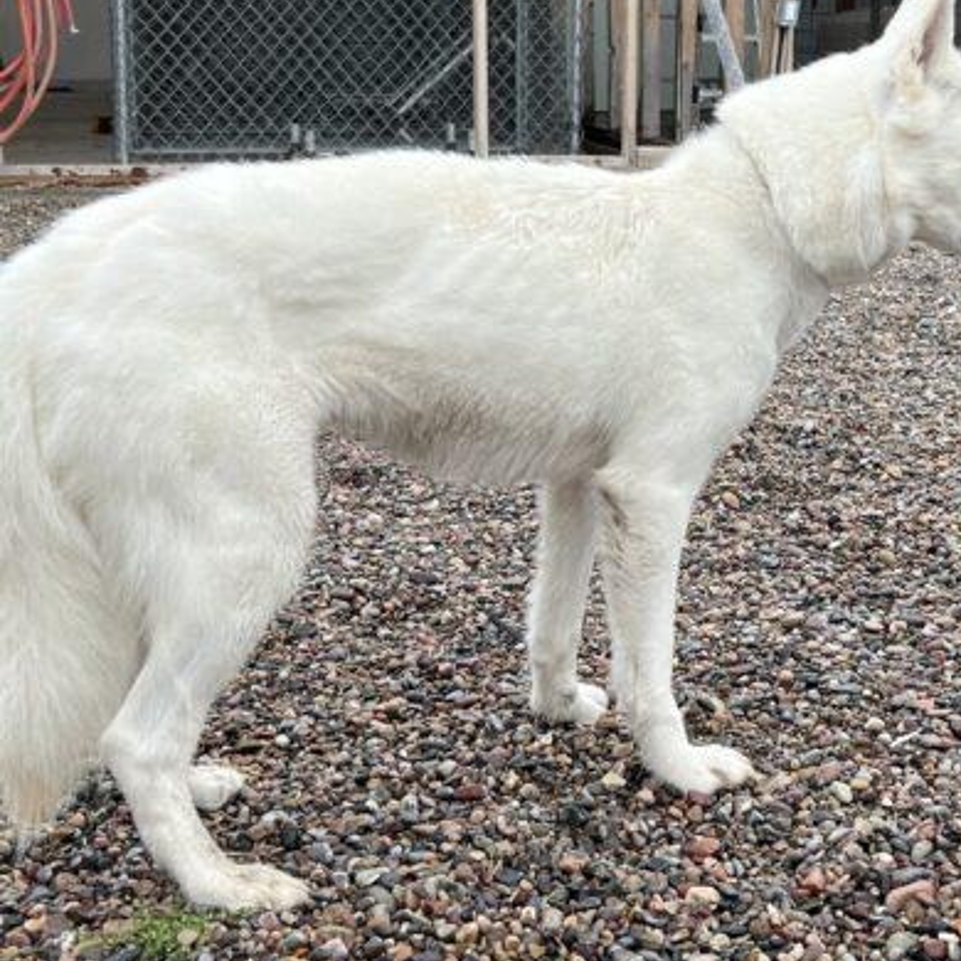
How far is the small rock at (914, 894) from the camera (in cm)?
237.1
